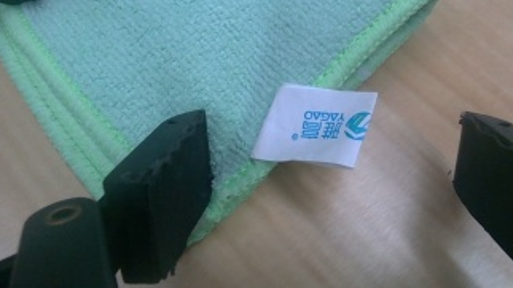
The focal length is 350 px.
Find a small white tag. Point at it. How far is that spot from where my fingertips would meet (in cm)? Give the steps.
Where the fingertips would meet: at (331, 132), depth ~ 11.2 cm
Small white tag: at (317, 123), depth ~ 8.5 cm
Forward = object depth - fingertip depth = 8.5 - 11.2 = -2.7 cm
Right of the fingertips ~ -0.5 cm
Down from the fingertips ~ -0.4 cm
Total distance = sqrt(forward**2 + right**2 + down**2) = sqrt((-2.7)**2 + (-0.5)**2 + (-0.4)**2) = 2.8 cm
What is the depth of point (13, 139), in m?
0.110
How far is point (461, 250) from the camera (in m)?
0.099
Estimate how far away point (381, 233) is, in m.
0.100
